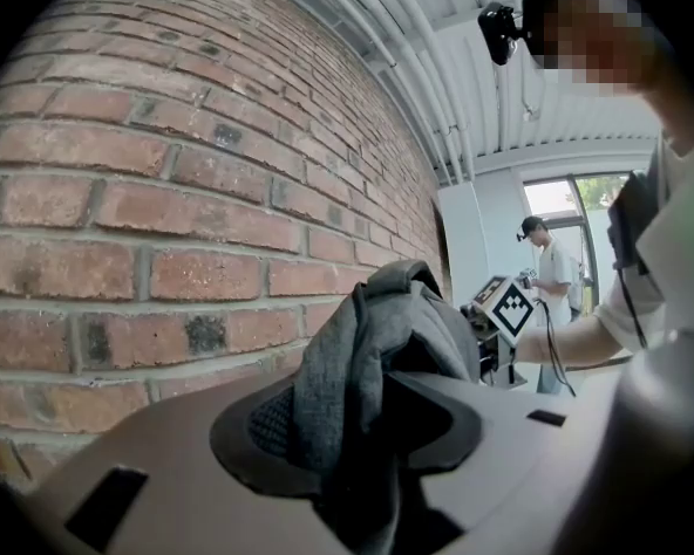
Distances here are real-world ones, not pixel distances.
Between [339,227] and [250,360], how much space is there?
0.253 m

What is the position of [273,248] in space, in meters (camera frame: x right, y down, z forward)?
(-0.092, -0.036, 0.210)

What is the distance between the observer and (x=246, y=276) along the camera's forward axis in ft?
0.593

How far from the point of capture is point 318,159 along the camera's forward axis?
0.946ft

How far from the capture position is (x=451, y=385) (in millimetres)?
71

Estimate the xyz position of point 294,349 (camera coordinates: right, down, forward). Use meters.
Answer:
(-0.069, 0.096, 0.220)

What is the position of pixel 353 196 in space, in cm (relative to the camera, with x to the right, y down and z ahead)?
(1.4, -17.9, 36.7)

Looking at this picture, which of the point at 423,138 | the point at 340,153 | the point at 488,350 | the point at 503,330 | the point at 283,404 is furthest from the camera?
the point at 423,138

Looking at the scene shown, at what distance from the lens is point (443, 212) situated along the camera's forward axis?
1170 mm

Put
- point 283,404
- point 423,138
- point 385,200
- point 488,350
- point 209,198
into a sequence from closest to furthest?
1. point 283,404
2. point 209,198
3. point 488,350
4. point 385,200
5. point 423,138

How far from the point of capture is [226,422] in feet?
0.154

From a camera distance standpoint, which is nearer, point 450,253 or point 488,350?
point 488,350

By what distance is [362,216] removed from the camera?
39.0cm

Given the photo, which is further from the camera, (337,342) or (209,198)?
(209,198)

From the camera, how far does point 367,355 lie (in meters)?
0.087

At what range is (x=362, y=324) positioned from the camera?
3.83 inches

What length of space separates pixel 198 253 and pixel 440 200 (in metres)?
1.451

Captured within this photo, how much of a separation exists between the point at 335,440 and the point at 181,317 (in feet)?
0.533

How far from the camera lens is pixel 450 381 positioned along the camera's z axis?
7.6 cm

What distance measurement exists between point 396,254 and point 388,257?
0.215 ft

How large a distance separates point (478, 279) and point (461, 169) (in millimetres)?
1548

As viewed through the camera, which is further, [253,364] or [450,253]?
[450,253]

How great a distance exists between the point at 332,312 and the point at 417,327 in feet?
0.656
